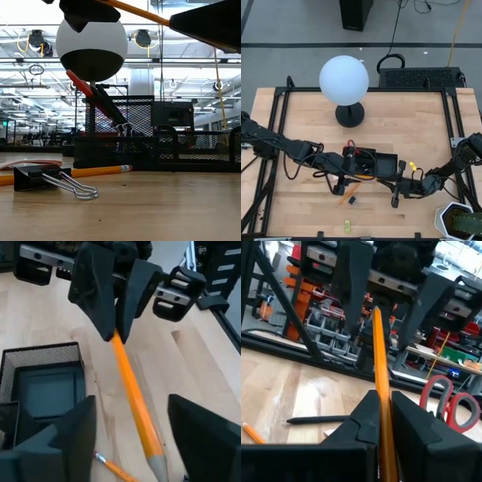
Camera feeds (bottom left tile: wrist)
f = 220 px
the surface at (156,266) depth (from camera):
189 mm.
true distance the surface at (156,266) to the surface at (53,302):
277 mm.
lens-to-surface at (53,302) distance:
412 mm.
